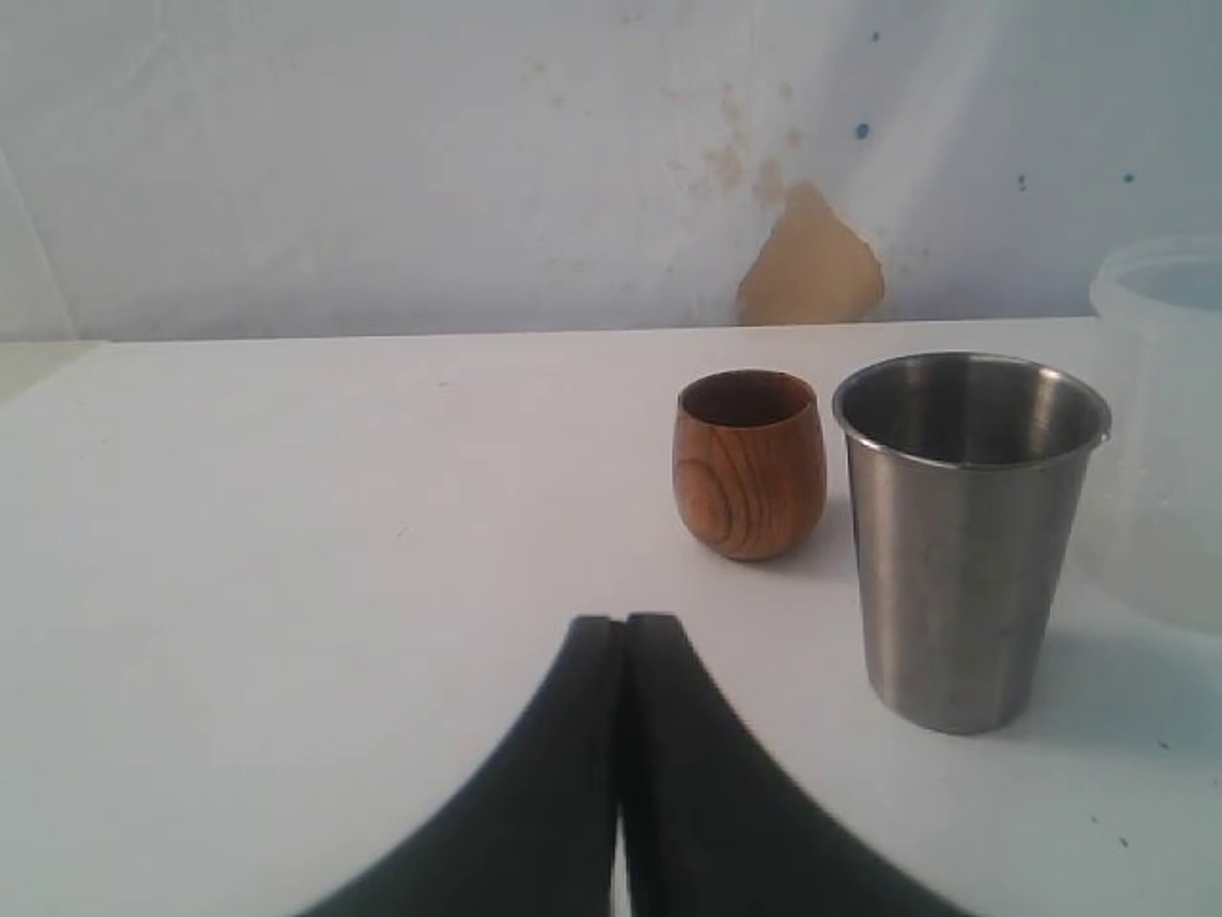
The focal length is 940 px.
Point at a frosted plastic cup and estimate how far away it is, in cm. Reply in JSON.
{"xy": [1165, 440], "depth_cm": 36.5}
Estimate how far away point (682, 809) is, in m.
0.074
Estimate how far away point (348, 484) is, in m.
0.556
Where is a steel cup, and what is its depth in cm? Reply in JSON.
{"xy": [965, 535], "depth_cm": 30.4}
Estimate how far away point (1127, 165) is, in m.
0.658
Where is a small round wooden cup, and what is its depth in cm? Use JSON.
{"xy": [749, 463], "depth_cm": 42.1}
